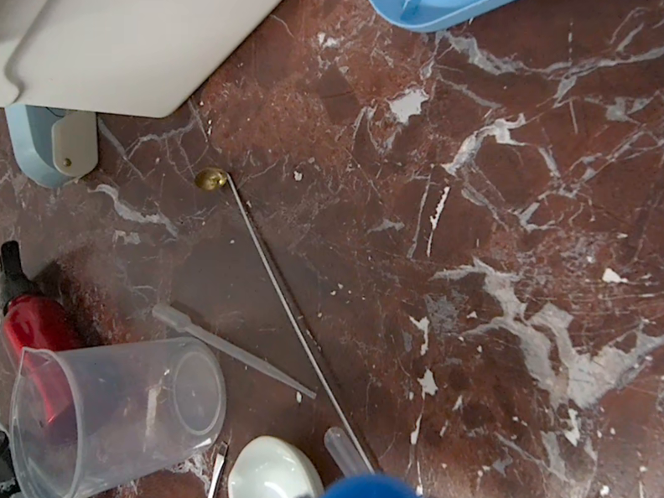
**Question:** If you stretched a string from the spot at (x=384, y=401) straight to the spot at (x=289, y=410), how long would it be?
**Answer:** 65 millimeters

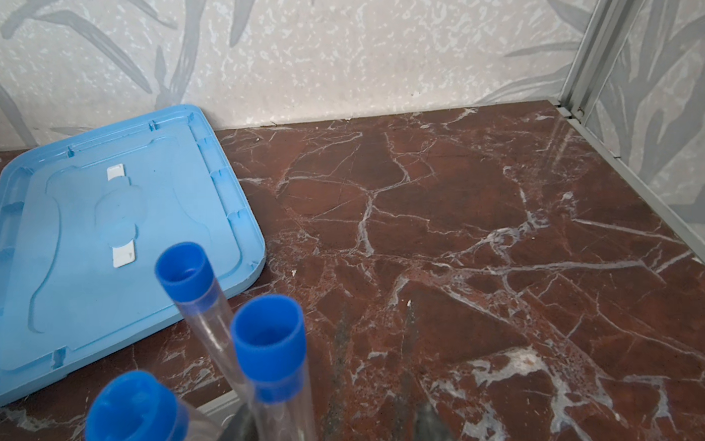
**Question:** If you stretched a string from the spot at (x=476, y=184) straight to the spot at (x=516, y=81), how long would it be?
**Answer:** 230 millimeters

